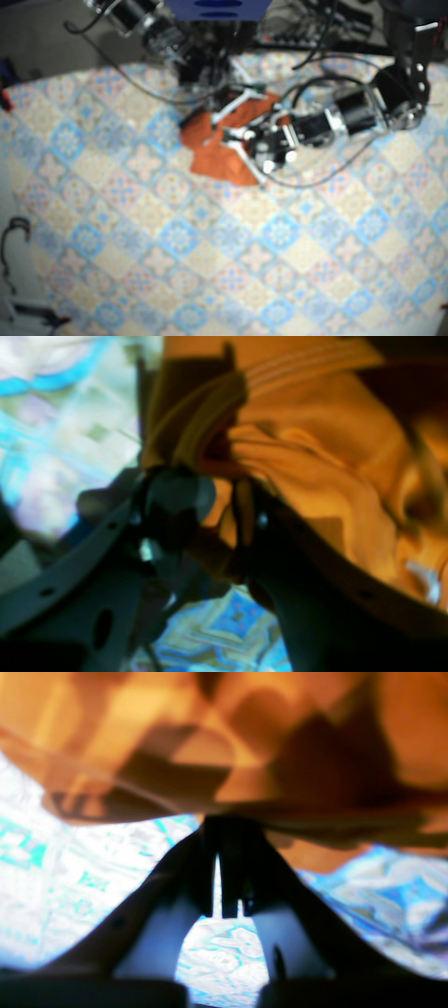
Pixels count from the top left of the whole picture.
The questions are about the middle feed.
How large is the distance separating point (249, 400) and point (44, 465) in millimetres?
91

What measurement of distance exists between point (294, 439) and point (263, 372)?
1.30 inches

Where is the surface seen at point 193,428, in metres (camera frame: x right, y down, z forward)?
(-0.012, -0.030, 0.101)

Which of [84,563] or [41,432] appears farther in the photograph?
[41,432]

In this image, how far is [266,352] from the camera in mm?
103

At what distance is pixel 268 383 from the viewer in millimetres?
106

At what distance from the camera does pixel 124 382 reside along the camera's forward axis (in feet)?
0.336

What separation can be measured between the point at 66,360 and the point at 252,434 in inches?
3.12

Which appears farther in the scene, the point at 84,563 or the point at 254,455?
the point at 254,455

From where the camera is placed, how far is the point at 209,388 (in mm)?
100

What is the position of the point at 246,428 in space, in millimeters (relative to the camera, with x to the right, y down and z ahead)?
(9, -33, 112)

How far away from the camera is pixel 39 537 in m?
0.112

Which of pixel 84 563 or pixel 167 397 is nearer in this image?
pixel 84 563

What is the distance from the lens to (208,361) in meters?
0.099

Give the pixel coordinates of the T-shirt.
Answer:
(324, 476)

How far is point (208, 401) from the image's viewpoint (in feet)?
0.329

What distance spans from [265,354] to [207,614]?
14.4 cm

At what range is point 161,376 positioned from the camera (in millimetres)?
100
